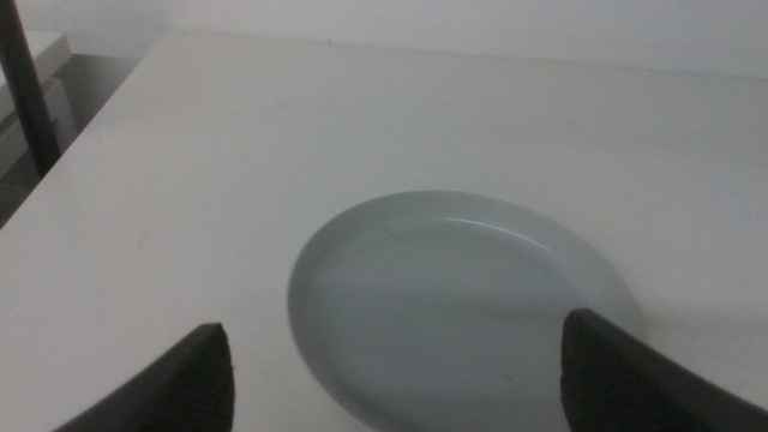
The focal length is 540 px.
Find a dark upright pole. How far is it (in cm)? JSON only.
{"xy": [24, 84], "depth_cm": 37.2}
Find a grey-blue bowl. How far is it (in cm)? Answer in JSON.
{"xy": [462, 305], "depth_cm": 29.8}
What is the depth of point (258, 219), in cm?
34.6
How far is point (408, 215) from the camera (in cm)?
35.1
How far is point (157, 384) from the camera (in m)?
0.087
